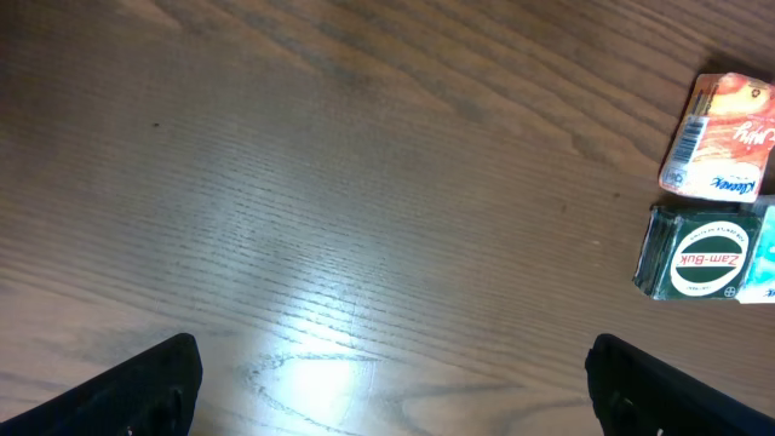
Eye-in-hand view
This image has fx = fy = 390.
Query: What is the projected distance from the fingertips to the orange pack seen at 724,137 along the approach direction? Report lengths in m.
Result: 0.162 m
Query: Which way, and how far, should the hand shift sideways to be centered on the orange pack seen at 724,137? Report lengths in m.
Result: 0.202 m right
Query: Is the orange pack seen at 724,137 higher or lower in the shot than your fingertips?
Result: higher
